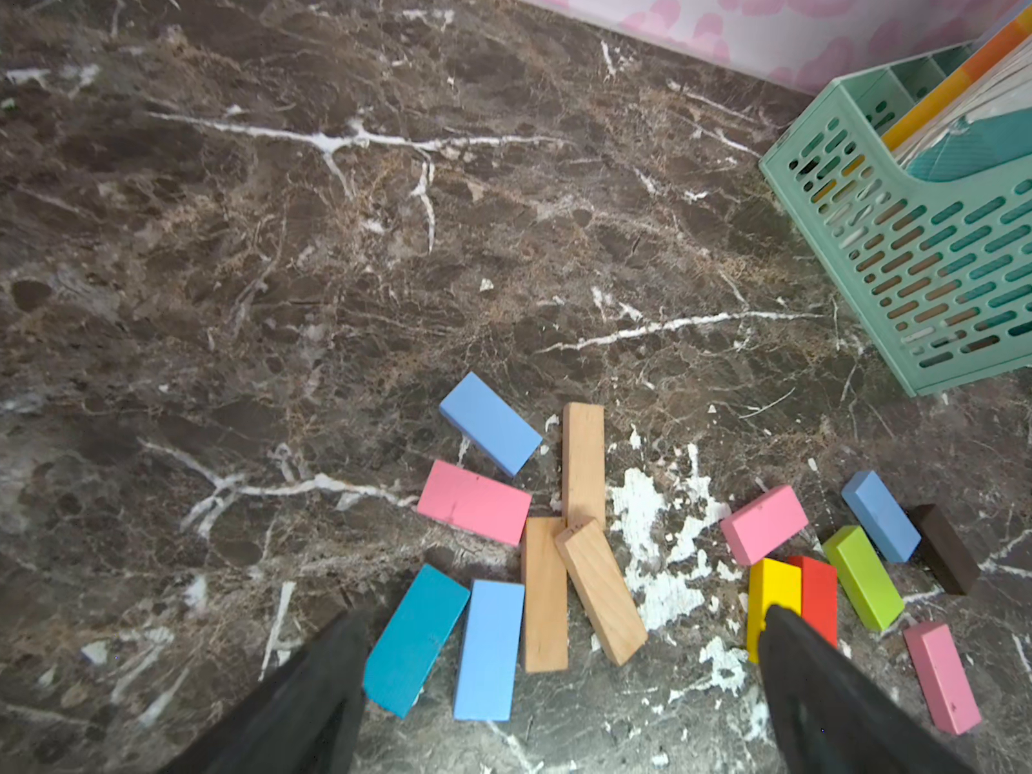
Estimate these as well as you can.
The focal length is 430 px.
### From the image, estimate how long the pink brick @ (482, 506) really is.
Approximately 6.0 centimeters

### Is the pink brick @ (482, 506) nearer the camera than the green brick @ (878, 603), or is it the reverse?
The pink brick

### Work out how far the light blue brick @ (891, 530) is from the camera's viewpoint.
Approximately 33.1 centimeters

